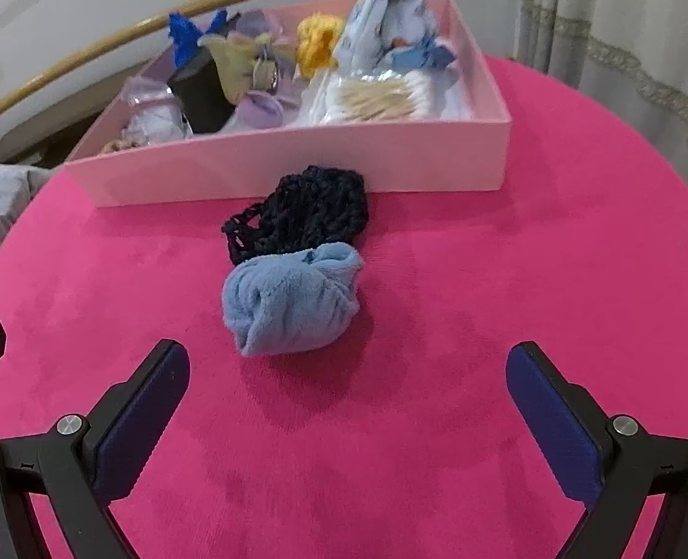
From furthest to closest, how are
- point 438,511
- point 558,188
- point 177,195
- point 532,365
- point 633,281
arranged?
point 177,195, point 558,188, point 633,281, point 438,511, point 532,365

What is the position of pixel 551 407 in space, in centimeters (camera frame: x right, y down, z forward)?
(5.4, 3.5, 8.5)

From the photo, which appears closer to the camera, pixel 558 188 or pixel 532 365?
pixel 532 365

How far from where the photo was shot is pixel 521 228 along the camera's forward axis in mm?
187

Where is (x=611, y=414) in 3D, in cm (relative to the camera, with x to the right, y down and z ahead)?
(11.4, 6.2, 12.7)

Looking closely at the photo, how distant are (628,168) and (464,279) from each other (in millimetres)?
158

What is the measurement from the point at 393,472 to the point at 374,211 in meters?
0.135

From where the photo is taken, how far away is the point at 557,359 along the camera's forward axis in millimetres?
146

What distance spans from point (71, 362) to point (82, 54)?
123.5 cm

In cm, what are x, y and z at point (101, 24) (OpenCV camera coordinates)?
(-98.2, -97.5, 102.0)

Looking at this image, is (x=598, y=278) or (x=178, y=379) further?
(x=598, y=278)

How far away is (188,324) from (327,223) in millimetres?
87

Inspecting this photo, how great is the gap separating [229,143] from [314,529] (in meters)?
0.189

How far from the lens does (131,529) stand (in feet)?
0.408

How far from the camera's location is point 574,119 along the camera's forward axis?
9.14 inches

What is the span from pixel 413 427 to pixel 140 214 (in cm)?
21.8

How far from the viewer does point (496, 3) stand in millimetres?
1259

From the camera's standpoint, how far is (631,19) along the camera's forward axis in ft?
2.199

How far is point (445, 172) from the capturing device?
0.194 metres

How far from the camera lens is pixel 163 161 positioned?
20.4 cm

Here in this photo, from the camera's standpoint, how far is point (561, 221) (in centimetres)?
18.5

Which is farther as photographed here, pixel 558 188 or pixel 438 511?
pixel 558 188

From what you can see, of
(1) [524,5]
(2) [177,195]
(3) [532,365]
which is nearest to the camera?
(3) [532,365]
